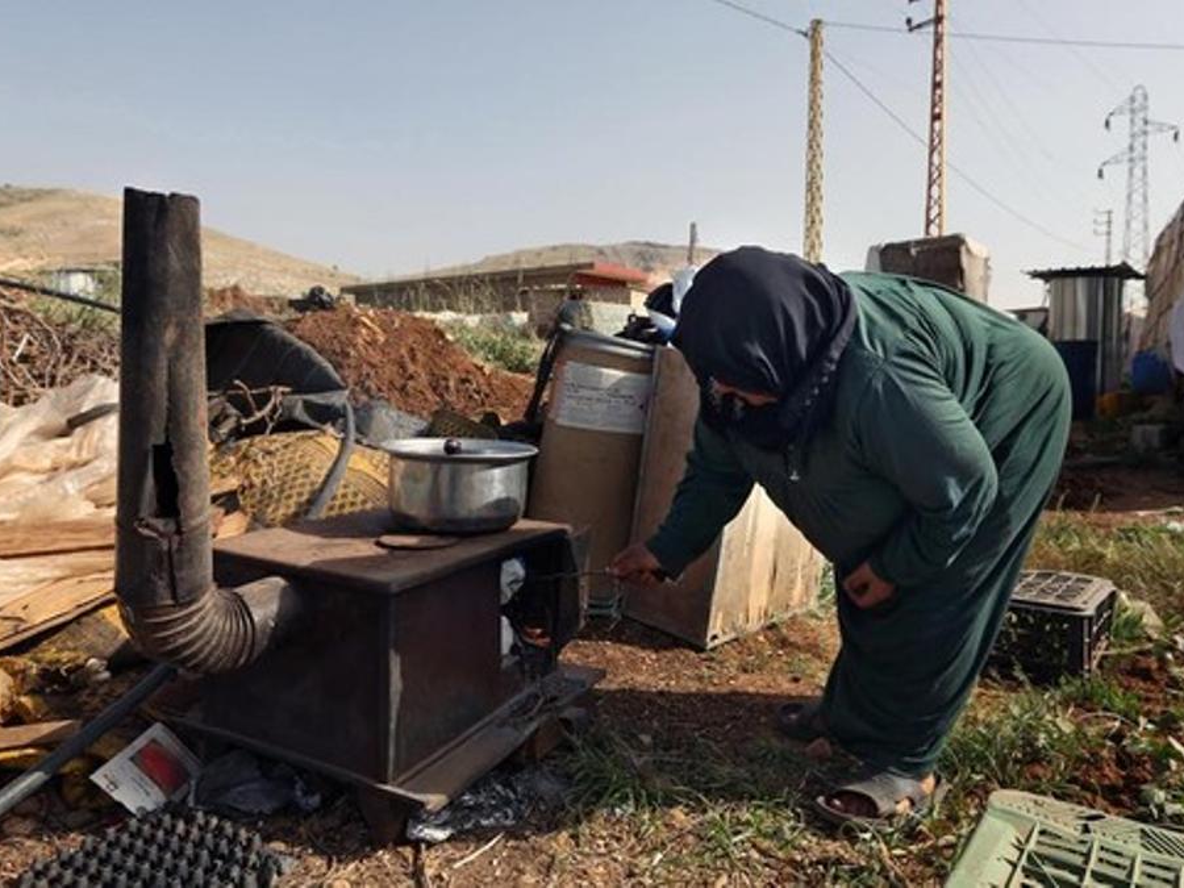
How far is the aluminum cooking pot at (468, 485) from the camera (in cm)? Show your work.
Edges: (380, 448), (538, 451)
Real size ≈ 40.0 cm
Size in the image = √((538 − 380)² + (451 − 448)²) = 158 px
Focal length ≈ 900 px
Distance from the camera = focal length × real size ÷ size in the image = 900 × 40.0 ÷ 158 = 227.8 cm
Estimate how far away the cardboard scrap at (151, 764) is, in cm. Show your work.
Edges: (116, 803), (186, 746)
Real size ≈ 22.2 cm
Size in the image = √((186 − 116)² + (803 − 746)²) = 90 px
Distance from the camera = focal length × real size ÷ size in the image = 900 × 22.2 ÷ 90 = 222.0 cm
